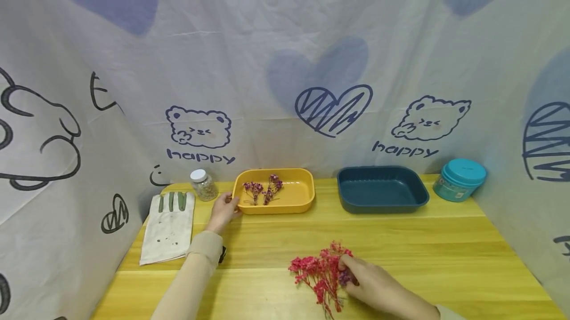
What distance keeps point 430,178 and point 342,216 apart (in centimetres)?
36.3

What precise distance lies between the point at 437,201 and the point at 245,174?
624 mm

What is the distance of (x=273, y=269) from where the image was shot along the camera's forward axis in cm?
55.9

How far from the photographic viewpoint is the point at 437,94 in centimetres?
54.1

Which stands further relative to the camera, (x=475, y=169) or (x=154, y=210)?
(x=154, y=210)

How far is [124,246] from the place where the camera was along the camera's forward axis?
1.968ft

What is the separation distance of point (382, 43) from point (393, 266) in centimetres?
56.7

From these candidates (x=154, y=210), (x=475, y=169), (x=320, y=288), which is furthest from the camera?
(x=154, y=210)

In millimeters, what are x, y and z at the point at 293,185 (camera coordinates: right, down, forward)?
(22, 95, 764)

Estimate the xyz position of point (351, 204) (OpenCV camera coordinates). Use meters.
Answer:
(0.188, 0.145, 0.653)

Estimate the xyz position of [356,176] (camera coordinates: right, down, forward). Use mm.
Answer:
(237, 61, 763)

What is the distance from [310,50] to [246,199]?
504mm

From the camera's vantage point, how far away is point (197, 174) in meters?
0.68

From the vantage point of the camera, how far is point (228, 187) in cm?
79.0

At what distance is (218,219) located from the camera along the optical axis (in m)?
0.55

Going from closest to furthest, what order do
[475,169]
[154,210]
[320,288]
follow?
[320,288]
[475,169]
[154,210]

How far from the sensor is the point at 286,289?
521mm

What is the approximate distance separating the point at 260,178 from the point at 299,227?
0.819ft

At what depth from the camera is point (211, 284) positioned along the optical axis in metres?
0.54

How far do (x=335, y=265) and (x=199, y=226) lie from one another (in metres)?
0.40

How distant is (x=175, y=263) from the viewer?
1.917ft

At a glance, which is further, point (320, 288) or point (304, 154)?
point (304, 154)

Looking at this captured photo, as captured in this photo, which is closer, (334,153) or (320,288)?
(320,288)
